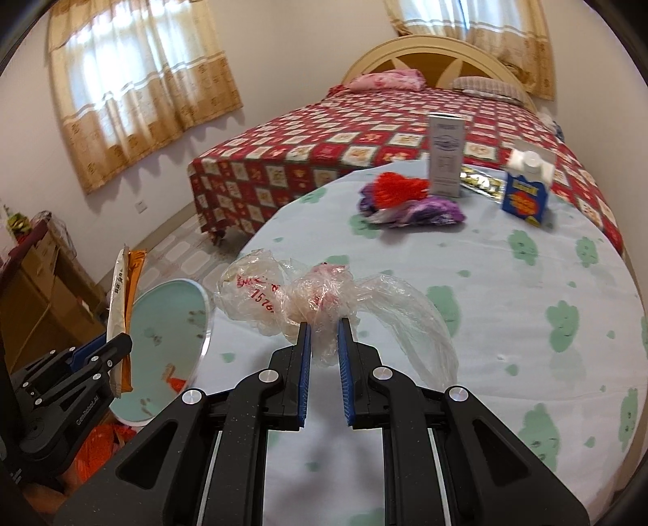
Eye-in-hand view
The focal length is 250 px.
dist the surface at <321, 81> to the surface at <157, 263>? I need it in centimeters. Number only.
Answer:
246.9
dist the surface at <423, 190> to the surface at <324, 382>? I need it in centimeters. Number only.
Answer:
26.1
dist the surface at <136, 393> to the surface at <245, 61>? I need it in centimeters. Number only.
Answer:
265.5
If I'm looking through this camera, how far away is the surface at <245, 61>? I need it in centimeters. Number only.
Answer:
173.5
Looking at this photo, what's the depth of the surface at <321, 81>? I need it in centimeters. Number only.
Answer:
224.2
